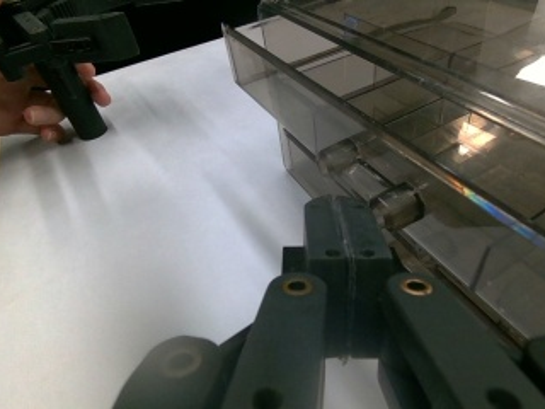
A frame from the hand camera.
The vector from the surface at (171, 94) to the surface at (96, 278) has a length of 20.9 cm.
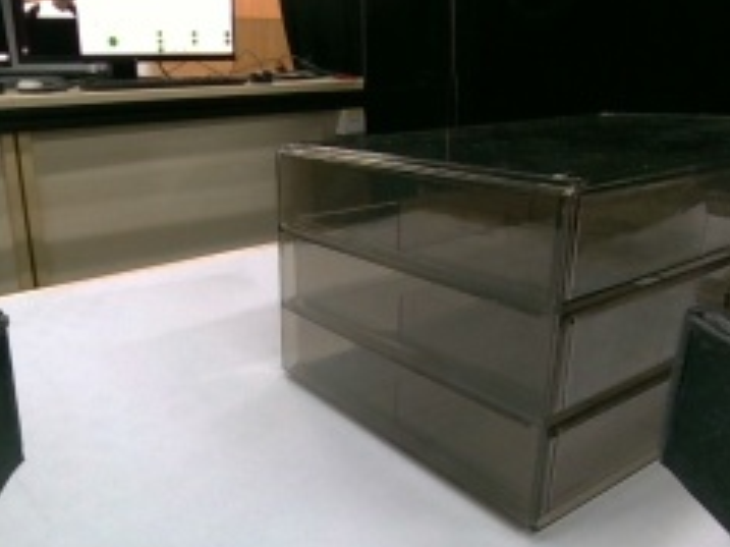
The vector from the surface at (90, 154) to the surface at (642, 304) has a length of 105.4 cm.
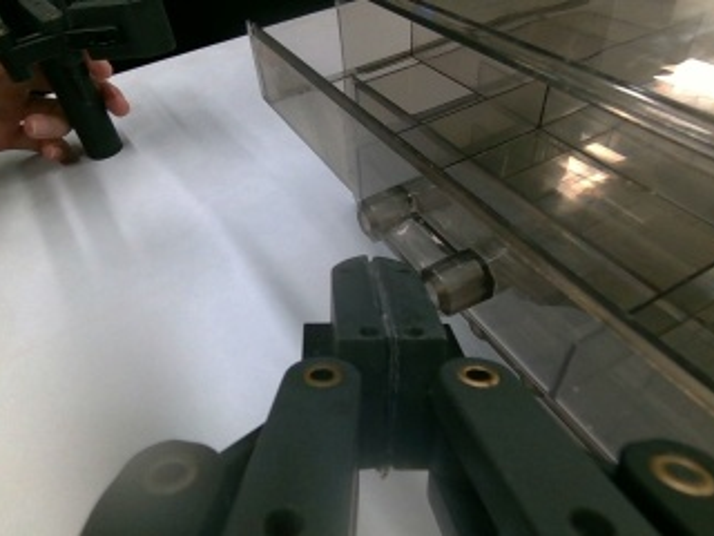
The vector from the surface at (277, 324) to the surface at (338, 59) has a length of 10.8 cm.
